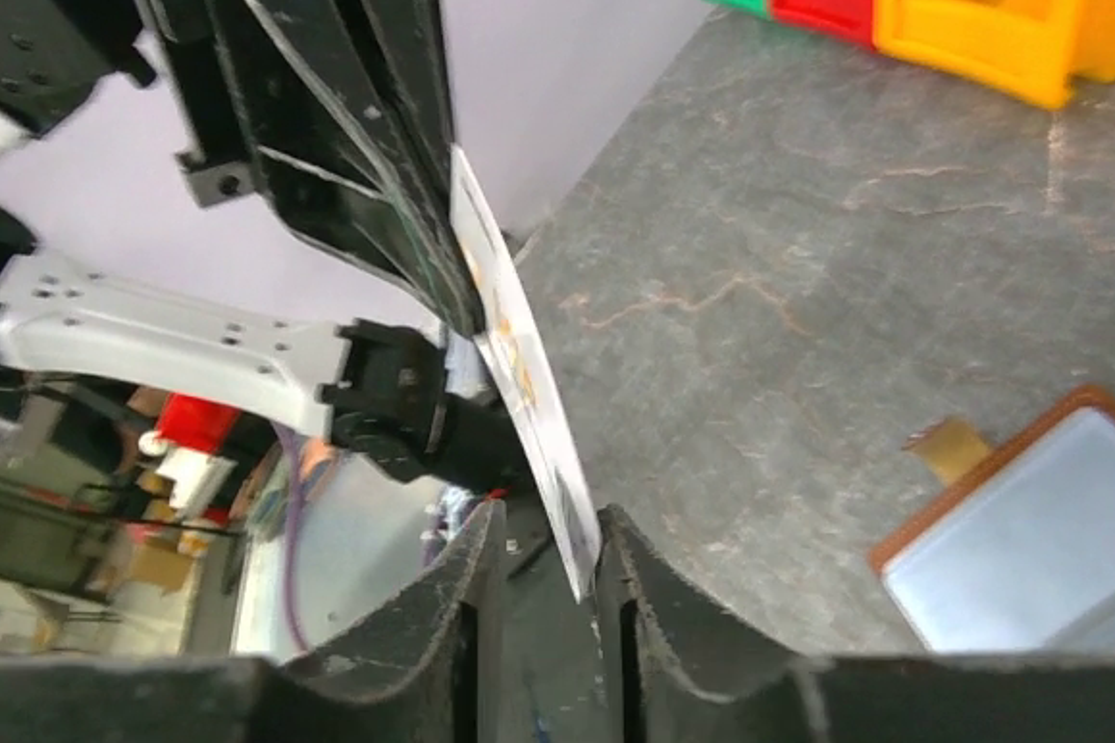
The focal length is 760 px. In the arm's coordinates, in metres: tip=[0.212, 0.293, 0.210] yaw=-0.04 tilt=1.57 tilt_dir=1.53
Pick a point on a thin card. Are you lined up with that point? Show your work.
Thin card: at (513, 349)
Spot straight below the gripper: (986, 726)
Gap right in the image ≈ 0.001 m
Gap up in the image ≈ 0.038 m
Image right, in the arm's axes = (cos(yaw), sin(yaw)) = (cos(-0.04), sin(-0.04)) = (0.999, -0.040)
Image up, in the arm's axes = (-sin(yaw), cos(yaw)) = (0.040, 0.999)
Move = gap right · image right + gap up · image up = 0.001 · (0.999, -0.040) + 0.038 · (0.040, 0.999) = (0.003, 0.038) m
Target = tip + move = (0.212, 0.293) + (0.003, 0.038) = (0.215, 0.331) m
Distance to move = √(0.003² + 0.038²) = 0.038 m
Lined up (within 0.02 m)? 0.038 ≥ 0.02, so no
